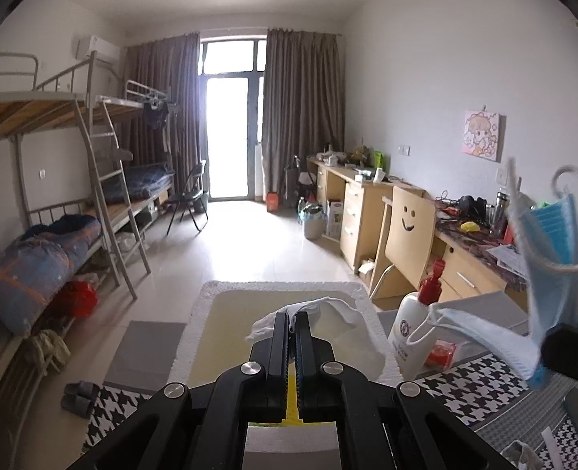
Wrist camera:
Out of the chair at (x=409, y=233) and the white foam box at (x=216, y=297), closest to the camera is the white foam box.
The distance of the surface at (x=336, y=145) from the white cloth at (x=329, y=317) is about 367 centimetres.
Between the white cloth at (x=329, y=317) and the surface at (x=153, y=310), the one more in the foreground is the white cloth at (x=329, y=317).
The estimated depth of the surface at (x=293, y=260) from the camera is 217 centimetres.
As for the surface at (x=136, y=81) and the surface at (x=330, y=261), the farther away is the surface at (x=136, y=81).
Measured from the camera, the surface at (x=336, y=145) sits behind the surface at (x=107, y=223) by 218 centimetres.
